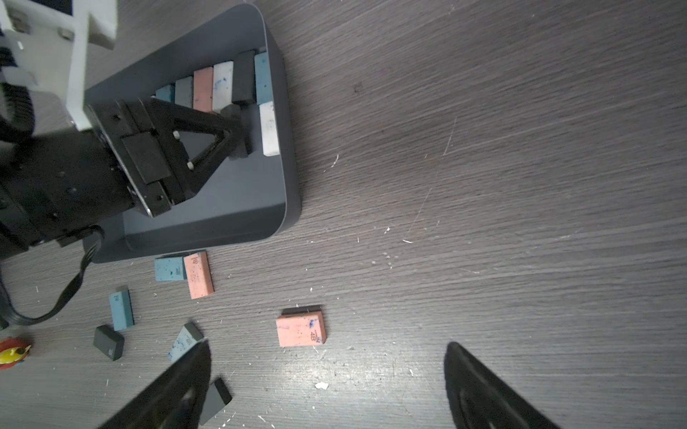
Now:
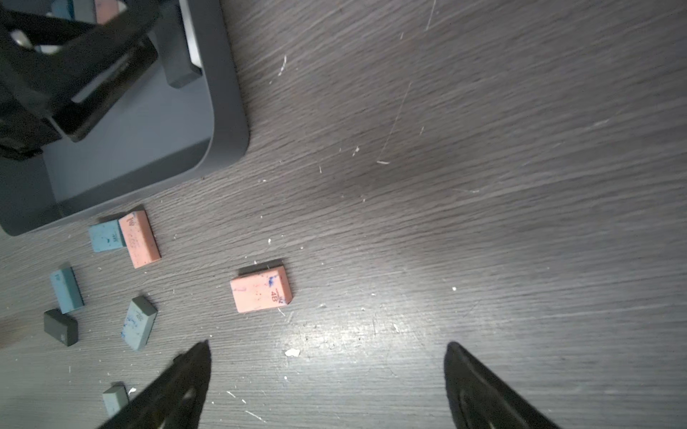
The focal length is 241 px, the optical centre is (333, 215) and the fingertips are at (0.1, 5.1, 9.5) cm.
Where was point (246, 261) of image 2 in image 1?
[289, 303]
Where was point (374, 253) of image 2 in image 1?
[396, 309]
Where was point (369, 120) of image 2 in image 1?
[398, 209]
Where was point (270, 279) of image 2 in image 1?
[311, 321]
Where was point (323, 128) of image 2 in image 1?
[363, 210]
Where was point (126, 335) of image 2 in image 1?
[173, 356]
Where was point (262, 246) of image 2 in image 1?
[304, 292]
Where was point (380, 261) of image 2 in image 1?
[401, 316]
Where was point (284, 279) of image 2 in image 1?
[321, 323]
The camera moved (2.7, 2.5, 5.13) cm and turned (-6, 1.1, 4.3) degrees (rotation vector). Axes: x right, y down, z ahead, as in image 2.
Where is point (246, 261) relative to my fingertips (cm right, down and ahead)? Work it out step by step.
Match in image 1: (289, 303)
Lens distortion: small
With the camera's turn undone = (289, 303) rotated by (6, -1.1, -4.3) degrees = (291, 279)
Parallax in x = 291 - 246 = 45 px
Pixels from centre = 291 - 333 = -42 px
Depth = (focal length * move right - pixels from centre * move ahead) / parallax = (241 * 2.7 - (-42) * 5.13) / 45 = (650.7 - (-215.46)) / 45 = 866.16 / 45 = 19.2 cm
Right of the camera ≈ -6.9 cm
Down from the camera ≈ 3.4 cm
From the fingertips = (right, down, depth) - fingertips = (-6.9, 3.4, 19.2) - (0.1, 5.1, 9.5) = (-7.0, -1.7, 9.7) cm
Would the fingertips close on that exact spot? no
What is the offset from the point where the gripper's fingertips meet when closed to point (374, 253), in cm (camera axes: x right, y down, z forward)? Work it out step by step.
Match in image 1: (396, 309)
Lens distortion: small, but non-square pixels can throw off triangulation
Depth ≈ 15.5 cm
Right of the camera = (x - centre x) * depth / focal length = (374 - 333) * 15.5 / 241 = 2.6 cm
Down from the camera = (y - centre y) * depth / focal length = (253 - 215) * 15.5 / 241 = 2.4 cm
From the fingertips = (right, down, depth) - fingertips = (2.6, 2.4, 15.5) - (0.1, 5.1, 9.5) = (2.5, -2.7, 6.0) cm
Would the fingertips close on that exact spot? no
